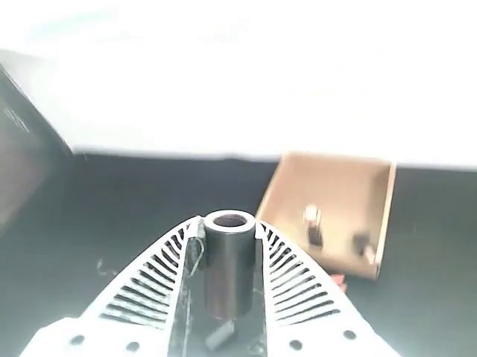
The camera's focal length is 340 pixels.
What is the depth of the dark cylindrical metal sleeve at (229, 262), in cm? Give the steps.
Actual size ≈ 4.2 cm
Opposite edges: (229, 210), (229, 318)
Size in pixels = 318 - 210 = 108 px
Depth = focal length × actual size / size in pixels = 340 × 4.2 / 108 = 13.2 cm
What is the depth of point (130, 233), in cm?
56.2
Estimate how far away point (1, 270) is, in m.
0.58
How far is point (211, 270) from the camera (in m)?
0.13
